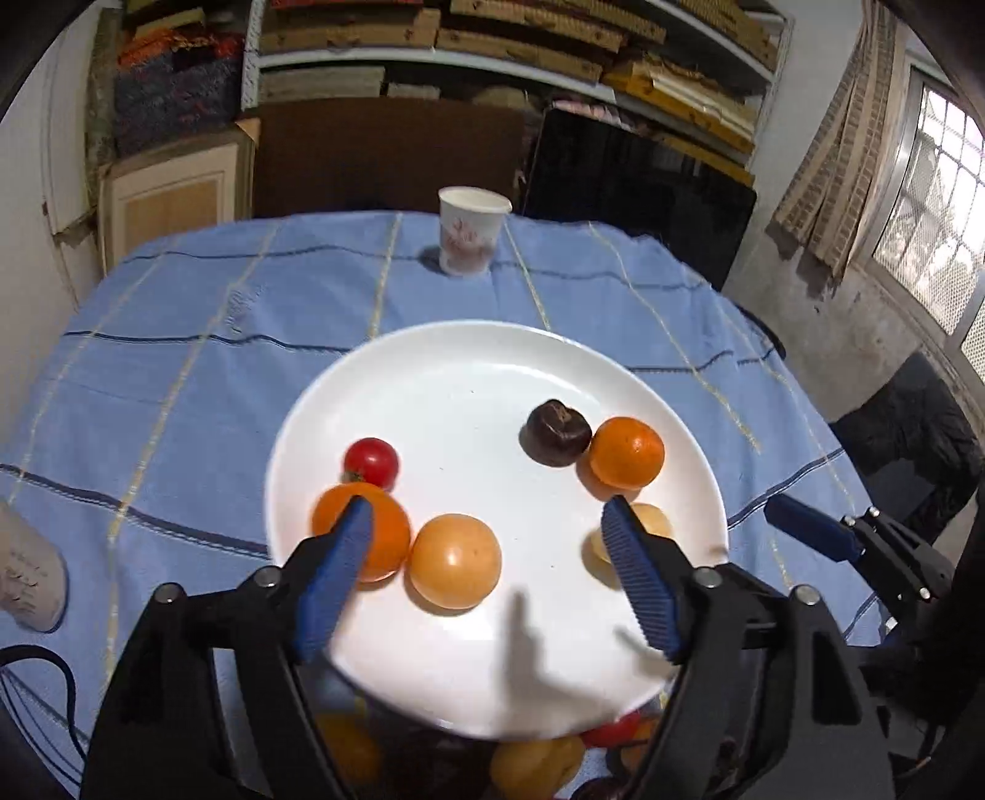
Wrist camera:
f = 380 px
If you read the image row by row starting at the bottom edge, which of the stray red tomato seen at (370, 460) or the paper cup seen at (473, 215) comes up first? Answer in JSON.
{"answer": "the stray red tomato"}
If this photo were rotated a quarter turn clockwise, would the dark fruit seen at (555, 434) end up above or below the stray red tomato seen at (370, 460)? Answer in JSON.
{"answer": "below"}
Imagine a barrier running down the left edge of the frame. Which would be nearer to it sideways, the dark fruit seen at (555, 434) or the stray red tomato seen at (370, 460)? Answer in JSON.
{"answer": "the stray red tomato"}
